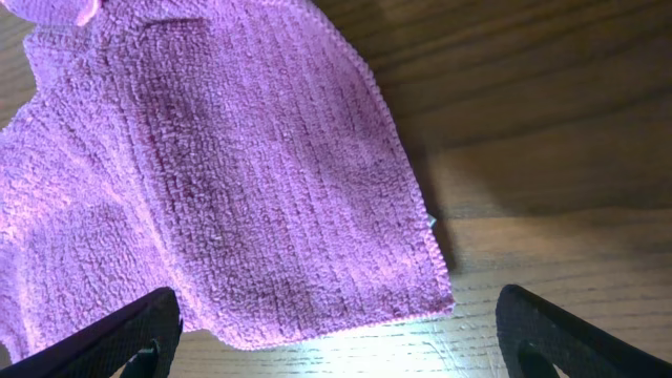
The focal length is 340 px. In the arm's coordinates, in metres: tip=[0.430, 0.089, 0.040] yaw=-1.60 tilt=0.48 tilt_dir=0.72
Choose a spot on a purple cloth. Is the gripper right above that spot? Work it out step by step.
Purple cloth: pixel (206, 173)
Going straight down, the gripper lands at: (366, 270)
Offset right in the picture ≈ -0.067 m
Offset up in the picture ≈ 0.036 m
Picture right, in the arm's axes = (cos(yaw), sin(yaw)) = (cos(-1.60), sin(-1.60)) = (-0.029, -1.000)
Picture up, in the arm's axes = (-sin(yaw), cos(yaw)) = (1.000, -0.029)
Move = offset right × picture right + offset up × picture up = -0.067 × (-0.029, -1.000) + 0.036 × (1.000, -0.029) = (0.038, 0.066) m
Target = tip + move = (0.430, 0.089) + (0.038, 0.066) = (0.468, 0.155) m
Length of the move = √(0.038² + 0.066²) = 0.076 m
Lined up (within 0.02 m)? 0.076 ≥ 0.02, so no
